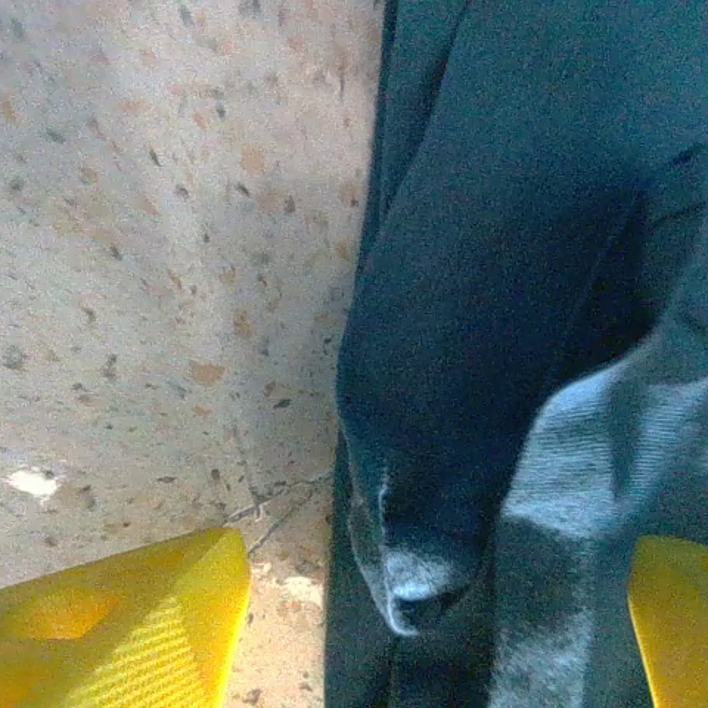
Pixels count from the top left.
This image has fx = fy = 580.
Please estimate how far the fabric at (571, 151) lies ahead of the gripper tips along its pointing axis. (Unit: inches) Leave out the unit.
1.5
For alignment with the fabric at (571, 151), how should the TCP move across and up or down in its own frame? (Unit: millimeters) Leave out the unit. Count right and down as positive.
23, -59
